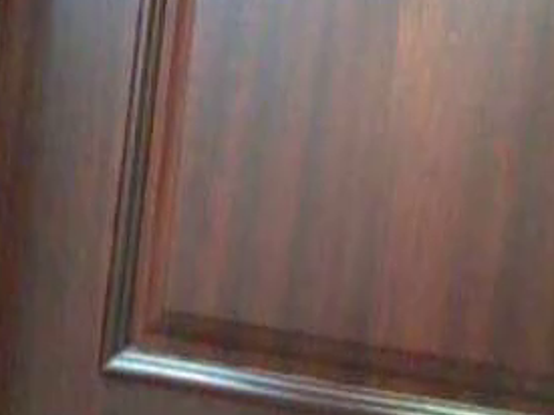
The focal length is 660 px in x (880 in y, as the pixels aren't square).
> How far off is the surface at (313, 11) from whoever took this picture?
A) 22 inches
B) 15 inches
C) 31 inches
A
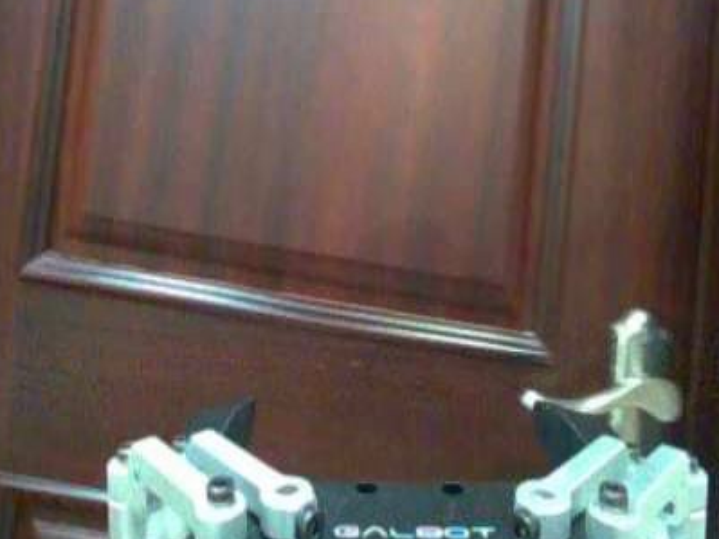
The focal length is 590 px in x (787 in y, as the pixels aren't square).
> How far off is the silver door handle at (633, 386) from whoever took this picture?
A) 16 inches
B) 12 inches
A
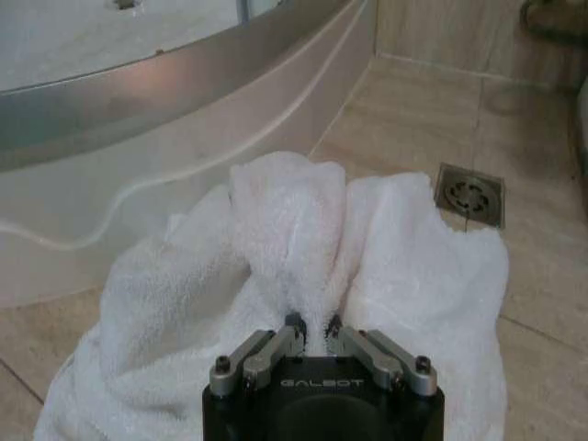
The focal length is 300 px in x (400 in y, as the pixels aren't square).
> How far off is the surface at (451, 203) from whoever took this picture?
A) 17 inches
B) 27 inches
A
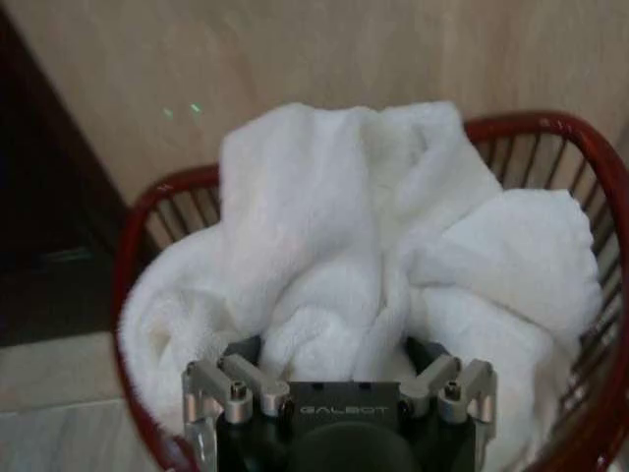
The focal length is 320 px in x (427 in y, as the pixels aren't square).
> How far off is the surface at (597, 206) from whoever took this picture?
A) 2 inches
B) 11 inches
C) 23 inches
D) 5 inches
B
